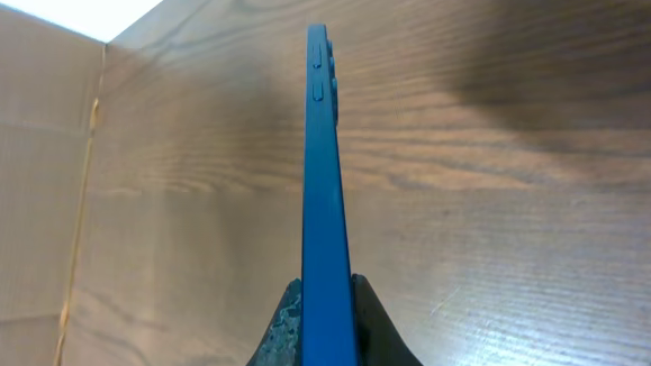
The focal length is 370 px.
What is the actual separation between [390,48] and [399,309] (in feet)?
0.68

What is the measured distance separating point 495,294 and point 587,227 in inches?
2.58

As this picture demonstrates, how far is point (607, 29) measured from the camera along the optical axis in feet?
0.68

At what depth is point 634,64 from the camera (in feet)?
0.65

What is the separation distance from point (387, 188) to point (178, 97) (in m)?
0.39

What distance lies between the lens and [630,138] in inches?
7.70

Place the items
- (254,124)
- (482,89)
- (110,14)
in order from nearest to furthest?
(482,89) < (254,124) < (110,14)

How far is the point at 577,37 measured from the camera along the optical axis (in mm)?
216

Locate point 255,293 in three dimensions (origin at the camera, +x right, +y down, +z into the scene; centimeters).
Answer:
(-7.2, 11.4, 37.6)

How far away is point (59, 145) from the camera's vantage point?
0.73 meters

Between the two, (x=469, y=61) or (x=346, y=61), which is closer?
(x=469, y=61)

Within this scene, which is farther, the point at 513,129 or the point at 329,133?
the point at 513,129

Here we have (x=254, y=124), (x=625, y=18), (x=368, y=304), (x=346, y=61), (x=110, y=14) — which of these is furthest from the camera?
(x=110, y=14)

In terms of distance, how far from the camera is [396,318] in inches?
10.70

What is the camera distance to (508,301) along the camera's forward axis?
225 mm

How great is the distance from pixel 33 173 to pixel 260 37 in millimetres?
593

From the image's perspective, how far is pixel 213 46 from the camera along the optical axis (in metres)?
0.49

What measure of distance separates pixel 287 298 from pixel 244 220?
330mm

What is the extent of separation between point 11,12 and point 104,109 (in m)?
0.23

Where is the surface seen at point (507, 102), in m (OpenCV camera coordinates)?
(0.119, -0.052, 0.238)

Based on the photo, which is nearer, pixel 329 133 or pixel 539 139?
pixel 329 133

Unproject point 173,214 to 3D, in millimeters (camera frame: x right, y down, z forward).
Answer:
(-212, 45, 506)

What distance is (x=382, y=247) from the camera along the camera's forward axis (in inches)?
11.27
